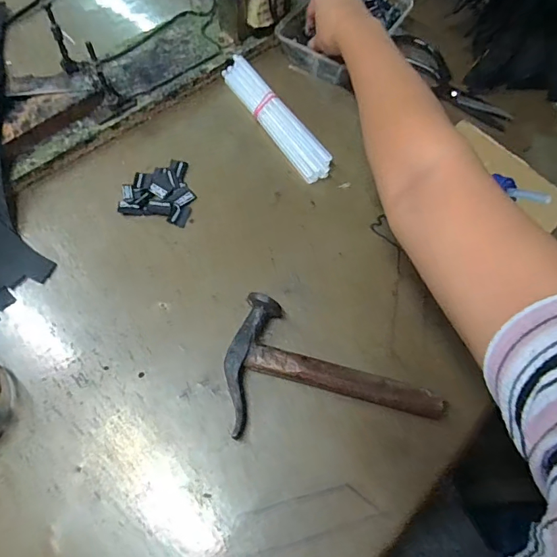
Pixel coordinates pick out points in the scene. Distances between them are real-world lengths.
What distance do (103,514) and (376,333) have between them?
0.273 metres

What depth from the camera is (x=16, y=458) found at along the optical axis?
13.74 inches

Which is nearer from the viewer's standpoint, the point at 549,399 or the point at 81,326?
the point at 549,399

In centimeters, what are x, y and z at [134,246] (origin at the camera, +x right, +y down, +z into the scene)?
(-14.3, -3.2, 43.4)

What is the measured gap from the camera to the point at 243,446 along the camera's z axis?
36.0 centimetres

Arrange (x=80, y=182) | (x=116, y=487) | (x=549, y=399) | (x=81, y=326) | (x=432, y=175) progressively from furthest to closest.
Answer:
(x=80, y=182), (x=81, y=326), (x=116, y=487), (x=432, y=175), (x=549, y=399)

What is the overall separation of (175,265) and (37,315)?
5.20 inches

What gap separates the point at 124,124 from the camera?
49.1 cm

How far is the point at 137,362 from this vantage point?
385 mm

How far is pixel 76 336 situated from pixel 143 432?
108 millimetres

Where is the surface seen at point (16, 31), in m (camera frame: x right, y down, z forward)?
(-0.344, -0.325, 0.575)

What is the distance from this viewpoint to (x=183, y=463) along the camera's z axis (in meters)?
0.352

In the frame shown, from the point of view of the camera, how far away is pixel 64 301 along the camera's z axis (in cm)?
40.6

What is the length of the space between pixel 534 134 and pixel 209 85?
395mm

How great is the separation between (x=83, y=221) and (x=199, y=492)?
0.283 m

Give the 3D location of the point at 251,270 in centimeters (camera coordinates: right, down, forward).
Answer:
(-2.7, -0.8, 43.5)

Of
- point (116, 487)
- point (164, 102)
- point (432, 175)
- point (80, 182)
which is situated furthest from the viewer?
point (164, 102)

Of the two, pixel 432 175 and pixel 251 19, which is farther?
pixel 251 19

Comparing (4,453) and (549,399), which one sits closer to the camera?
(549,399)

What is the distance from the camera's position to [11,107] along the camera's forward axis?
1.489ft

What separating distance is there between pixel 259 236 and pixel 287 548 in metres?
0.278

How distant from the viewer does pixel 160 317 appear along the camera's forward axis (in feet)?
1.324

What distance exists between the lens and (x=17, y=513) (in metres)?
0.335
